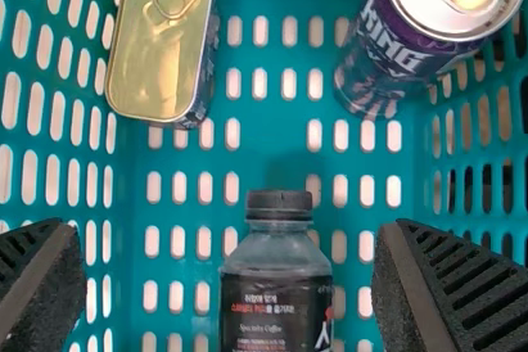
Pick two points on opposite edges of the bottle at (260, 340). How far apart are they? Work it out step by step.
Physical span ≈ 6.1 cm
Edges: (220, 340), (332, 340)
Apparent span = 332 - 220 = 112 px
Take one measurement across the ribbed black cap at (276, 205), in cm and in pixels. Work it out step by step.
Physical span ≈ 3.7 cm
Edges: (247, 205), (311, 205)
Apparent span = 311 - 247 = 64 px
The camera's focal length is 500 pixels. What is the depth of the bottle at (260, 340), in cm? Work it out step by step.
Depth = focal length · physical span / apparent span = 500 · 6.1 / 112 = 27.2 cm
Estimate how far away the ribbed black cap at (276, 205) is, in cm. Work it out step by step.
Depth = focal length · physical span / apparent span = 500 · 3.7 / 64 = 28.9 cm
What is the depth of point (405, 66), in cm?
21.8
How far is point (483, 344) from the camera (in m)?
0.081
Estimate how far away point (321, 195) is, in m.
0.339
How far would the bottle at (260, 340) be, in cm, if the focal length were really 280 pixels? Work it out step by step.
Depth = focal length · physical span / apparent span = 280 · 6.1 / 112 = 15.2 cm
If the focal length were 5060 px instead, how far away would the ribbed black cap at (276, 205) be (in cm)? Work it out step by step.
Depth = focal length · physical span / apparent span = 5060 · 3.7 / 64 = 292.5 cm
